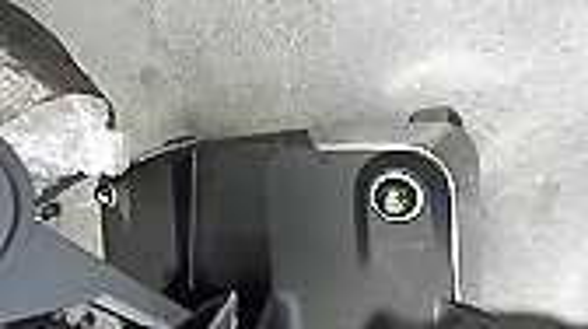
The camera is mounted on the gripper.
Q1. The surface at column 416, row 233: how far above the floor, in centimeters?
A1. 27.7

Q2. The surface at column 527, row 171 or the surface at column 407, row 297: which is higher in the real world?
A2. surface at column 407, row 297

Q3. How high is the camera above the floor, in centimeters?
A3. 60.9

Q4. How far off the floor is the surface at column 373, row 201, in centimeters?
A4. 27.9

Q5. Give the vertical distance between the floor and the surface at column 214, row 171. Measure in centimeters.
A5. 21.7

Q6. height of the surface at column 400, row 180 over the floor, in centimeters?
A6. 28.0

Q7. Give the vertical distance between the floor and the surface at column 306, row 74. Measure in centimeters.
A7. 0.0

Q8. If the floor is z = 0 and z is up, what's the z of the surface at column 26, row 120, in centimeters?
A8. 44.8

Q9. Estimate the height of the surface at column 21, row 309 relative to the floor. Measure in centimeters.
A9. 52.9

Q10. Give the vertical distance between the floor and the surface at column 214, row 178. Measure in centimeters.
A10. 22.0

